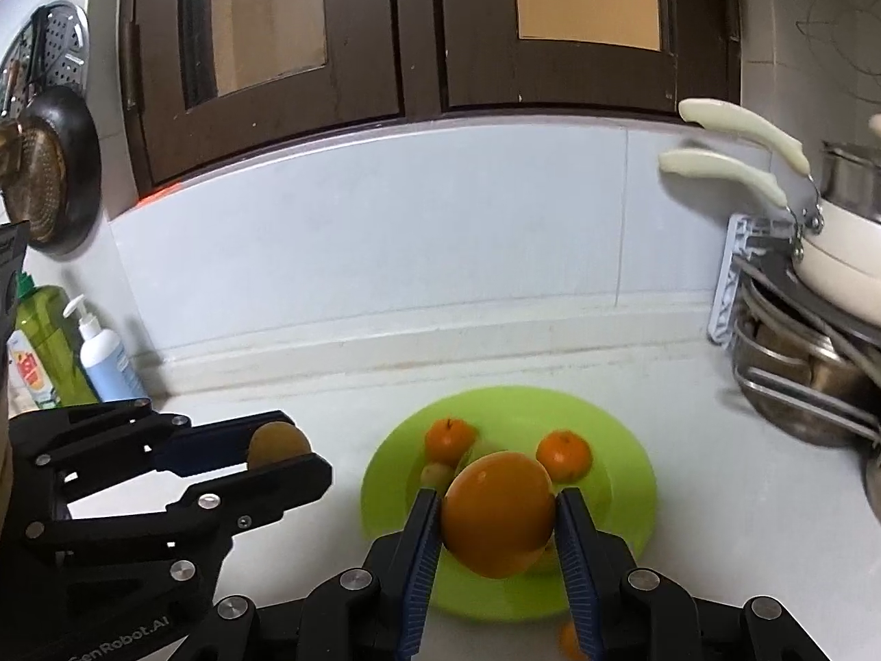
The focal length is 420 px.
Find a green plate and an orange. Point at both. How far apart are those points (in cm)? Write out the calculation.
Green plate: pixel (509, 417), depth ≈ 37.5 cm
Orange: pixel (497, 507), depth ≈ 10.7 cm
Offset in the image plane ≈ 1.1 cm
Depth offset = 37.5 - 10.7 = 26.8 cm
Straight-line distance = √(offset in the image plane² + depth offset²) = √(1.1² + 26.8²) = 26.8 cm
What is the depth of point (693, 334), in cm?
47.6
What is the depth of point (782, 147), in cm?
26.2
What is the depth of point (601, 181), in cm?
37.4
